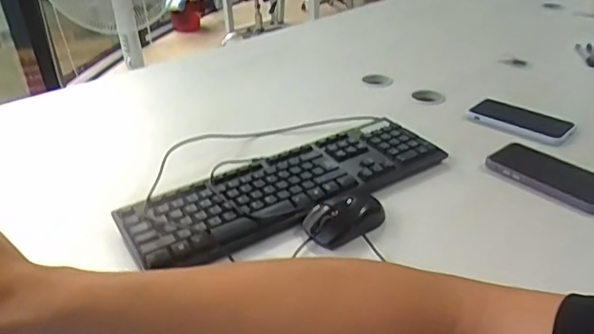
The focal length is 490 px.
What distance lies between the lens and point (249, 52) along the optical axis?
1.43 meters

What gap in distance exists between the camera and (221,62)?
157.0cm

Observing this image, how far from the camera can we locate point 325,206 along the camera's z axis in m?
0.57

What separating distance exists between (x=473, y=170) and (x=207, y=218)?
1.207 feet

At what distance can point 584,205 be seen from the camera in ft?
1.97

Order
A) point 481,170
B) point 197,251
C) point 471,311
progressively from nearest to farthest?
point 471,311 < point 197,251 < point 481,170

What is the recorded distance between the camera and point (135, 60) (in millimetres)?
1745

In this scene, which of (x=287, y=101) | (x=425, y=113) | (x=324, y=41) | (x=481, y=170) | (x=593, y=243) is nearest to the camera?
(x=593, y=243)

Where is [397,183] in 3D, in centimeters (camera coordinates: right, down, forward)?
(13.6, 2.2, 66.7)

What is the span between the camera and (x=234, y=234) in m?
0.56

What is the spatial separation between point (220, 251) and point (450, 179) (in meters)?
0.34

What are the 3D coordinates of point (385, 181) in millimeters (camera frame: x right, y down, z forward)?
(119, 19, 660)

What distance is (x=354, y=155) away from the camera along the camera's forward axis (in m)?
0.70

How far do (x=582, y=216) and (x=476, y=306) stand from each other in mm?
411

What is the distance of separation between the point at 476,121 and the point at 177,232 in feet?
1.71

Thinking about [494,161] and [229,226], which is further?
[494,161]

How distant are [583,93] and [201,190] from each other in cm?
75.2

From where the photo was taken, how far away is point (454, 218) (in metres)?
0.69

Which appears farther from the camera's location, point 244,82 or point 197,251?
point 244,82

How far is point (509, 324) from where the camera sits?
0.26 meters

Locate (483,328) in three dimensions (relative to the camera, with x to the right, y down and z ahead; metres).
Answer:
(0.101, 0.088, 0.269)

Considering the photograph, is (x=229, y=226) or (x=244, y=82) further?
(x=244, y=82)

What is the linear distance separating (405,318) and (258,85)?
1.26 meters
